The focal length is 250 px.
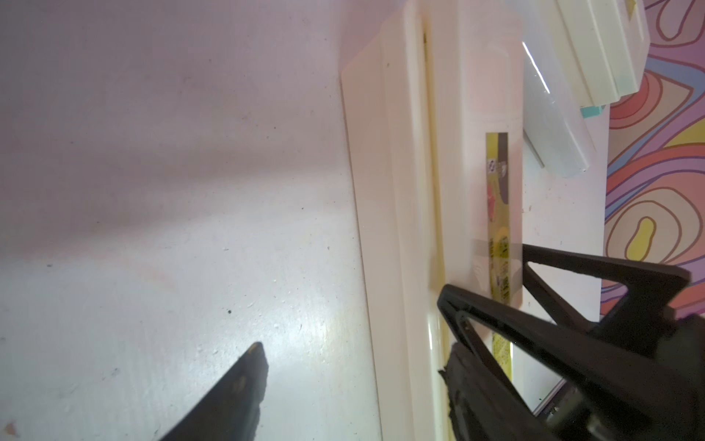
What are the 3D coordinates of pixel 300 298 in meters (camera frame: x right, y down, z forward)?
(-0.039, 0.056, 0.180)

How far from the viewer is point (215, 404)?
0.214 ft

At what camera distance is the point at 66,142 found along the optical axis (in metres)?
0.115

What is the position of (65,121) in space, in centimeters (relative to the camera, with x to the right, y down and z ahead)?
(-13.5, -4.2, 11.5)

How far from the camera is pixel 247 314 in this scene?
162mm

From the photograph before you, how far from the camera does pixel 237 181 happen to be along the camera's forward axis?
15.3cm

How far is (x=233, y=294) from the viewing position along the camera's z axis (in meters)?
0.157

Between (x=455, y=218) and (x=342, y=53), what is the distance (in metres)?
0.140

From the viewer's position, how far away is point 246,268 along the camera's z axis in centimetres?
16.0

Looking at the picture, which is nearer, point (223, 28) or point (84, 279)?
point (84, 279)

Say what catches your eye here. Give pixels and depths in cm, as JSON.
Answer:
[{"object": "plastic wrap roll", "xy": [549, 114], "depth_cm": 28.1}]

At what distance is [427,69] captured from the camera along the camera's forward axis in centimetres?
12.4

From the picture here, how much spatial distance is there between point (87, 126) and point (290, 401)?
199 millimetres

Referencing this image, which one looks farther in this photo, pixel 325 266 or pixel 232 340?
pixel 325 266

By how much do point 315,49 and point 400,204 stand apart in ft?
0.387

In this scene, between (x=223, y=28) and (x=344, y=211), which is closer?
(x=223, y=28)

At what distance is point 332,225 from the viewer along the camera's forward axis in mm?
188

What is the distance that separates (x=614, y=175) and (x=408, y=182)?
663 millimetres
